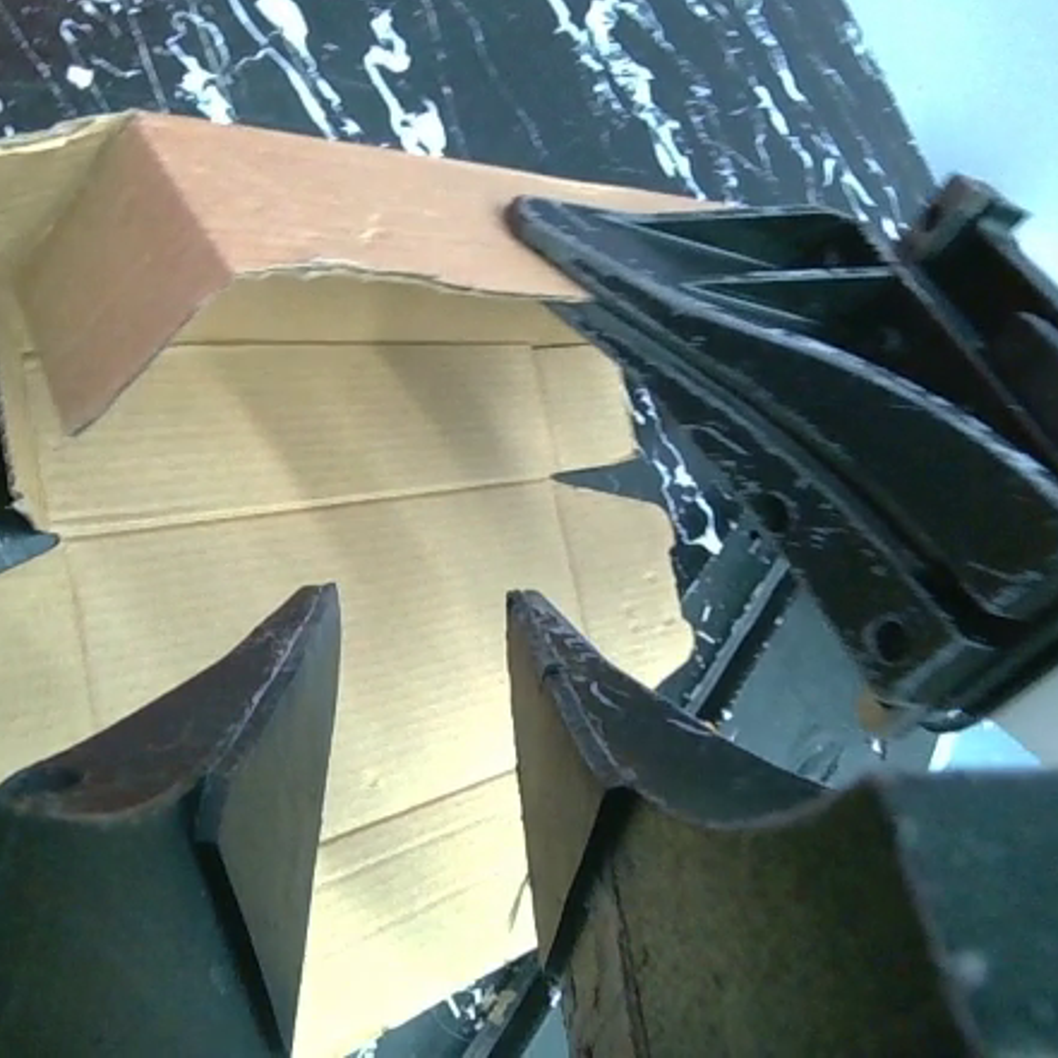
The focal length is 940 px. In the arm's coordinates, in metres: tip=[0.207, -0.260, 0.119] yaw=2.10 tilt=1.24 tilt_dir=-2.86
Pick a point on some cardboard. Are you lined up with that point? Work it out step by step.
Cardboard: pixel (279, 361)
Going straight down, the gripper lands at: (159, 669)
Error right in the image ≈ 0.027 m
Error up in the image ≈ 0.091 m
Image right, in the arm's axes = (cos(yaw), sin(yaw)) = (cos(2.10), sin(2.10)) = (-0.505, 0.863)
Image up, in the arm's axes = (-sin(yaw), cos(yaw)) = (-0.863, -0.505)
Move = error right × image right + error up × image up = 0.027 × (-0.505, 0.863) + 0.091 × (-0.863, -0.505) = (-0.092, -0.023) m
Target = tip + move = (0.207, -0.260) + (-0.092, -0.023) = (0.115, -0.283) m
Distance to move = √((-0.092)² + (-0.023)²) = 0.095 m
Lined up (within 0.02 m)? 0.095 ≥ 0.02, so no
